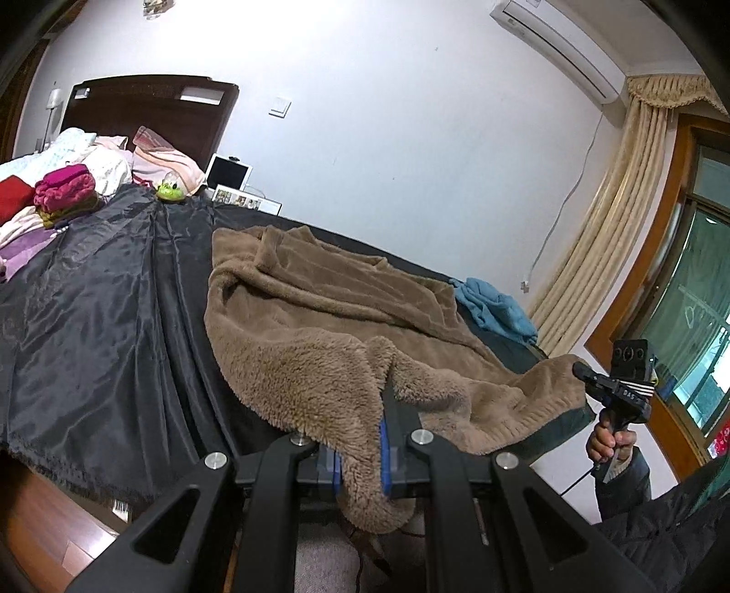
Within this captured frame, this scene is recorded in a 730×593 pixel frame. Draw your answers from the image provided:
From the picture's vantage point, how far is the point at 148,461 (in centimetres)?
13.1

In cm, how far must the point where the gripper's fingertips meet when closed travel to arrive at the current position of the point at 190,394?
15.7

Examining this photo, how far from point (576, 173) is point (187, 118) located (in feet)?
6.70

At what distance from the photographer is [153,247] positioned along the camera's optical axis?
33.2 cm

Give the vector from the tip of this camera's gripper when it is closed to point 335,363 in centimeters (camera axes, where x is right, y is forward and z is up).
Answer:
(-0.9, -2.3, 1.5)

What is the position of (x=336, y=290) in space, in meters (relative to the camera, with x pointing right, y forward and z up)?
(-0.033, 0.404, 0.030)

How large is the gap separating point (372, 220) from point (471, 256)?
527 millimetres

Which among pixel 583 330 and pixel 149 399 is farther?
pixel 583 330

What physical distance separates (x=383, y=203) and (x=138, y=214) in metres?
1.03

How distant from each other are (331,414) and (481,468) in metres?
0.05

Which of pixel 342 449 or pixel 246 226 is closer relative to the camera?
pixel 342 449

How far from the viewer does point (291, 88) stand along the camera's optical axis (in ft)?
3.11

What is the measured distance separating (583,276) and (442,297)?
1059 millimetres

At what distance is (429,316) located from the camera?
459 millimetres

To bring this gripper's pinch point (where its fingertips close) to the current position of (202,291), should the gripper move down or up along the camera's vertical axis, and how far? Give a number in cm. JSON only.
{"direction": "up", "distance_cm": 6.1}

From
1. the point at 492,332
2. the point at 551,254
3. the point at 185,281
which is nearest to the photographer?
the point at 185,281

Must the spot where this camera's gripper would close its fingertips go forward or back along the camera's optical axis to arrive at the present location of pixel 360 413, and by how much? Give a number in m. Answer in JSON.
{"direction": "back", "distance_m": 0.035}

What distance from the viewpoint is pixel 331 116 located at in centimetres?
102.2

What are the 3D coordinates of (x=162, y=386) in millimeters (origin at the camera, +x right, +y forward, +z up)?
(-163, 185, -61)

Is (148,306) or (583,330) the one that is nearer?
(148,306)

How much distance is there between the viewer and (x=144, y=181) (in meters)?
0.91

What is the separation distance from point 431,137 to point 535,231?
0.72 m

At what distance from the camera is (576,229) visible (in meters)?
1.18

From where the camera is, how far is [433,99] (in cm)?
96.1

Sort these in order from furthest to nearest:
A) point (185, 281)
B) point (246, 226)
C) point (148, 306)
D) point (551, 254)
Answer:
1. point (551, 254)
2. point (246, 226)
3. point (185, 281)
4. point (148, 306)

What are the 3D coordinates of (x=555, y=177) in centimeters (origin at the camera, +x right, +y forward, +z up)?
(102.7, 107.1, 70.3)

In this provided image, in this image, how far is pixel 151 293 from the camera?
258 millimetres
